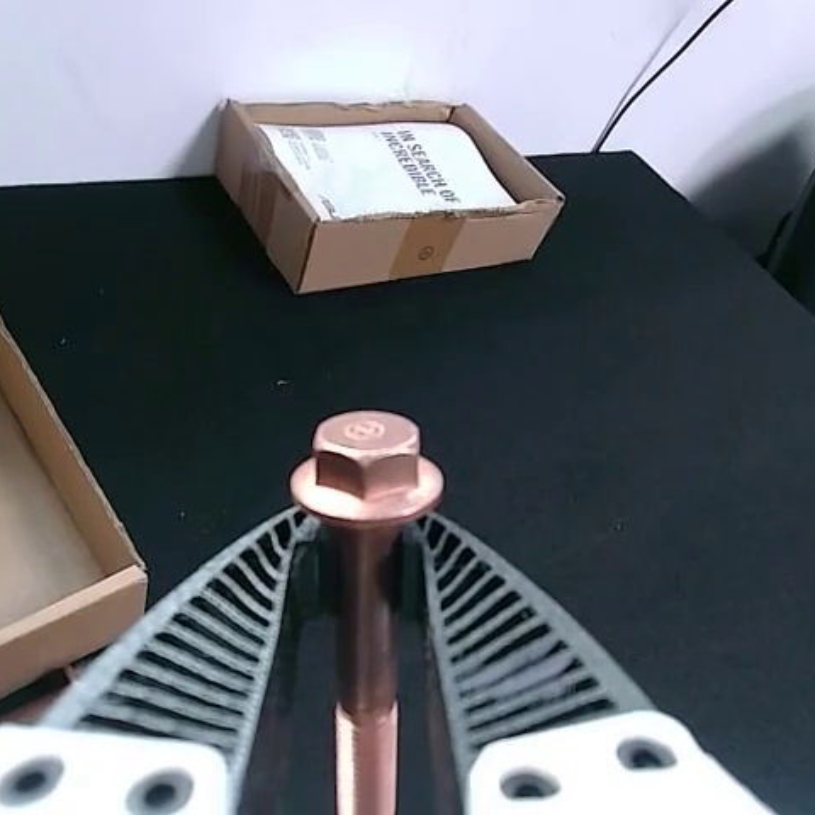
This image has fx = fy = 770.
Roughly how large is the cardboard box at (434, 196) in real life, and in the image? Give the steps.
True span ≈ 21.3 cm
Edges: (233, 196), (562, 196)
Apparent span = 562 − 233 = 329 px
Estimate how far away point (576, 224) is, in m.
0.598
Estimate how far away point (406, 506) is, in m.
0.114
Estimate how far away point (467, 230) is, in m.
0.472
